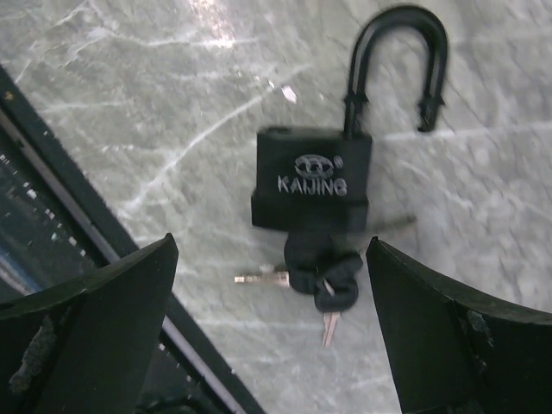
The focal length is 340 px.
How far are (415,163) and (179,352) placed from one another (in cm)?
22.2

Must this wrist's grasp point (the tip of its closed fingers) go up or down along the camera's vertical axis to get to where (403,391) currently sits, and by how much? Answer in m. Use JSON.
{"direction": "down", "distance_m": 0.040}

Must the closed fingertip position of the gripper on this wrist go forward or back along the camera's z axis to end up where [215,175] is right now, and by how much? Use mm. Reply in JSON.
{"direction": "forward", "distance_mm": 41}

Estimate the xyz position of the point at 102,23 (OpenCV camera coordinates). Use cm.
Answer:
(-8.8, -8.9, 16.4)

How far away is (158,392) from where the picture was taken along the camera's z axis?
0.283 metres

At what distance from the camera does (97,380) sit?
0.087 metres

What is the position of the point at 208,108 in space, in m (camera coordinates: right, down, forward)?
(-0.038, -0.050, 0.174)

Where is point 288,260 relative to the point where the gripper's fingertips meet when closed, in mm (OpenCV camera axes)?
(9, 12, 36)

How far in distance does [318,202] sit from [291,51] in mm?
71

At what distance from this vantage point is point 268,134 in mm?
153

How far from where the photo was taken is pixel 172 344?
0.859 feet

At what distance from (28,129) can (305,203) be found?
17.4 centimetres

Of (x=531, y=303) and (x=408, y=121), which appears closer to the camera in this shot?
(x=408, y=121)

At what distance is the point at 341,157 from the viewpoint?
0.150 m

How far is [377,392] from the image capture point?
24.7cm

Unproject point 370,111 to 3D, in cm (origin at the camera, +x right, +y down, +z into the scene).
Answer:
(4.2, -4.5, 16.3)

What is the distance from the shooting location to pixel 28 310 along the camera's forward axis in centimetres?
7.2

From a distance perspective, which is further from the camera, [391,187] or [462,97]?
[391,187]

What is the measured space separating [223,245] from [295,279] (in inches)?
1.95

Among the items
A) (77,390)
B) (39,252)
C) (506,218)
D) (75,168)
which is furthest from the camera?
(39,252)

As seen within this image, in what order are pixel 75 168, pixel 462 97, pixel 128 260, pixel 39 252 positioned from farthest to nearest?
pixel 39 252, pixel 75 168, pixel 462 97, pixel 128 260

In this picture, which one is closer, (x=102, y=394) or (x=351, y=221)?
(x=102, y=394)

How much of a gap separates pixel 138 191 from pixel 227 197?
0.182ft

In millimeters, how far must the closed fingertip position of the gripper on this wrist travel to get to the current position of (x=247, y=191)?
52

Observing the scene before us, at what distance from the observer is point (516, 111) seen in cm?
15.3

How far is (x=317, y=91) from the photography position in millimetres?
162

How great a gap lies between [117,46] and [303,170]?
11.2 centimetres
